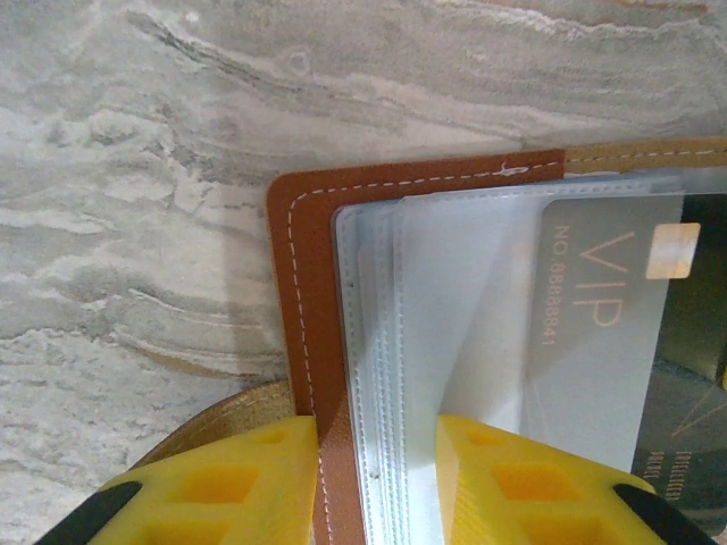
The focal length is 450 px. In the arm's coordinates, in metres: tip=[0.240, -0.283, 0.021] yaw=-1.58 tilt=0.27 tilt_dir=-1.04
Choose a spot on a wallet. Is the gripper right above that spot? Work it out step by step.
Wallet: at (534, 294)
Going straight down, the gripper lands at: (375, 440)
Gap right in the picture ≈ 0.030 m
Gap up in the picture ≈ 0.031 m
Picture right, in the arm's axes = (cos(yaw), sin(yaw)) = (cos(-1.58), sin(-1.58)) = (-0.009, -1.000)
Picture up, in the arm's axes = (-sin(yaw), cos(yaw)) = (1.000, -0.009)
Move = gap right · picture right + gap up · picture up = 0.030 · (-0.009, -1.000) + 0.031 · (1.000, -0.009) = (0.031, -0.030) m
New position = tip + move = (0.240, -0.283) + (0.031, -0.030) = (0.271, -0.313) m
Length of the move = √(0.031² + (-0.030)²) = 0.043 m
Lined up (within 0.02 m)? 0.043 ≥ 0.02, so no
